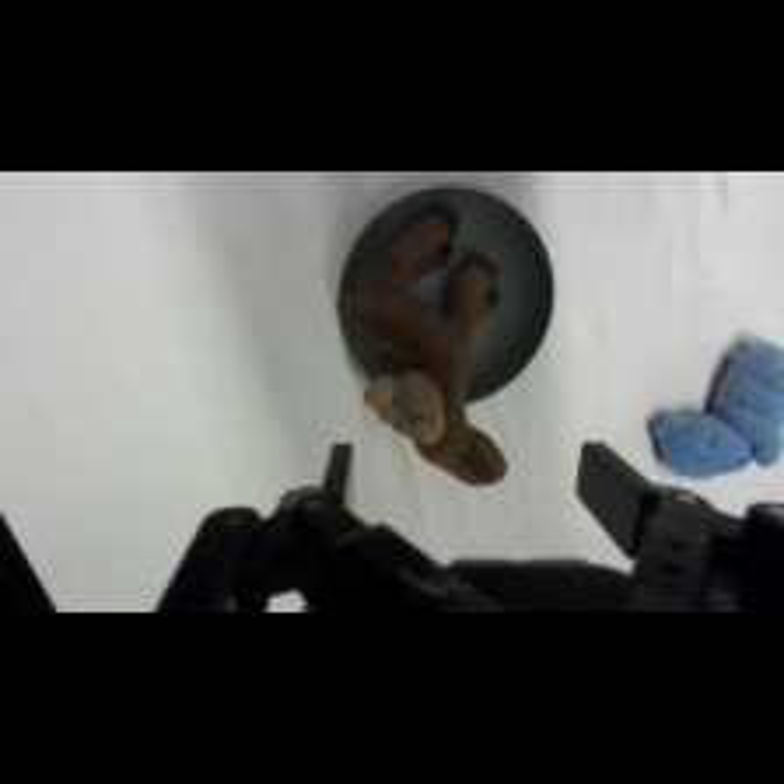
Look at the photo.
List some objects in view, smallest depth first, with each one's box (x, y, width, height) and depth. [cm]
1. dark gray plate: [340, 189, 213, 213], 38.2 cm
2. blue plush toy: [654, 340, 130, 140], 39.2 cm

